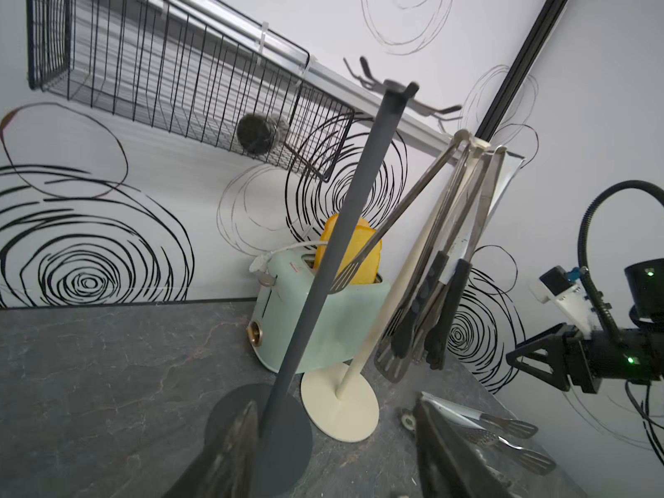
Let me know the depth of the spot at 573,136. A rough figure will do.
593 mm
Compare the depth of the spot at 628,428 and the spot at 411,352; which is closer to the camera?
the spot at 411,352
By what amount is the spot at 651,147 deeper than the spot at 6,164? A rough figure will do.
159 mm
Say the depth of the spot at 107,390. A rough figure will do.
343 mm
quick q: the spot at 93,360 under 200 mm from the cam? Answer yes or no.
no
